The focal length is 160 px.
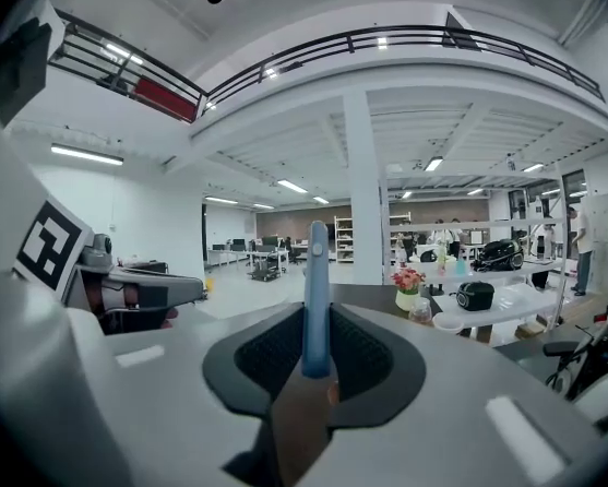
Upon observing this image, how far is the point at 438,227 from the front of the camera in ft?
3.154

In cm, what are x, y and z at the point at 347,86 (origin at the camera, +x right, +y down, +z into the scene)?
(34.7, -133.7, 102.3)

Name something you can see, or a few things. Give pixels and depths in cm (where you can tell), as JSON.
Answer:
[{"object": "flower pot", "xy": [407, 284], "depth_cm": 60.3}, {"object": "knife", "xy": [318, 270]}]

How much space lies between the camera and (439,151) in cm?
211.8

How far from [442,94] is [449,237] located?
11.490ft

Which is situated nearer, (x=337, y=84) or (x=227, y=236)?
(x=337, y=84)

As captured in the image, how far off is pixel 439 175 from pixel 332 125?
1.429m

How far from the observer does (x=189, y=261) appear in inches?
128.65

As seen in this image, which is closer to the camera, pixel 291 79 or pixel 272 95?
pixel 291 79

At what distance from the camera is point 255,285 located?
13.444ft

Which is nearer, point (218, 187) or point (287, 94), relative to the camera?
point (287, 94)

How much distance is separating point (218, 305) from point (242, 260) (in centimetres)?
403.0

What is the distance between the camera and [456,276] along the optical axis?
3.102 feet

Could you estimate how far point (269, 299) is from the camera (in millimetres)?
3270

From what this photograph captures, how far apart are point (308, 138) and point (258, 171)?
65.20 inches

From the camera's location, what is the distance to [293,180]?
4243 millimetres

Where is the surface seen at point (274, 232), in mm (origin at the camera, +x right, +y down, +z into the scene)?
(-1032, -393, 5723)

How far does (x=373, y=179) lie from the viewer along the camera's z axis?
3.489 feet
